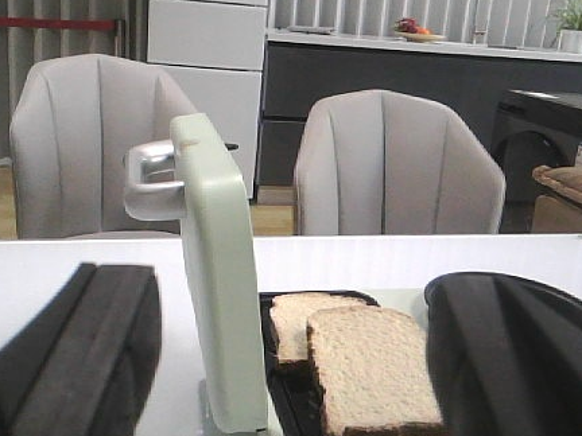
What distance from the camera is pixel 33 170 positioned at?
157.2 centimetres

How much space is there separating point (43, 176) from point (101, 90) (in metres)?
0.282

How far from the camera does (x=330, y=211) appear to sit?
1.444 meters

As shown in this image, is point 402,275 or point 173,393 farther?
point 402,275

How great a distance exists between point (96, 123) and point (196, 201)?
4.741 feet

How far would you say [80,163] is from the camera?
1700 millimetres

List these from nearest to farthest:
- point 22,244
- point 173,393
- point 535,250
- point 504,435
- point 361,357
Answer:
point 504,435 → point 361,357 → point 173,393 → point 22,244 → point 535,250

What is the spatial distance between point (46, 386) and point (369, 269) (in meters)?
0.833

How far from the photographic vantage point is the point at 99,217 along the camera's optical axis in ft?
5.808

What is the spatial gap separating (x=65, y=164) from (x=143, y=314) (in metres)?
1.668

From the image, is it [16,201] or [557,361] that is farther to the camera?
[16,201]

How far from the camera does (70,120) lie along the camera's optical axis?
167.0 centimetres

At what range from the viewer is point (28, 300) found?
740mm

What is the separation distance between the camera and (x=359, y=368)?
0.502 meters

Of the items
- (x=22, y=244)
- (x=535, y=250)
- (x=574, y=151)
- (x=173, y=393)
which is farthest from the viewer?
(x=574, y=151)

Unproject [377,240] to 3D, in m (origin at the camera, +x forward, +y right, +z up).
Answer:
(1.014, 0.133, -0.034)

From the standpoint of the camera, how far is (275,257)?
91.1cm

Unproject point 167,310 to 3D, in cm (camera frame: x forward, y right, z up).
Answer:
(74.1, -13.5, -10.0)

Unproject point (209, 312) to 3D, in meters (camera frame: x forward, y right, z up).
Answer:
(0.383, -0.046, -0.054)

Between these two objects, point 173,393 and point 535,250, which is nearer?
point 173,393

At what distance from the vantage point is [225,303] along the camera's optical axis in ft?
1.234

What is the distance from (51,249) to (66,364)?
838 millimetres
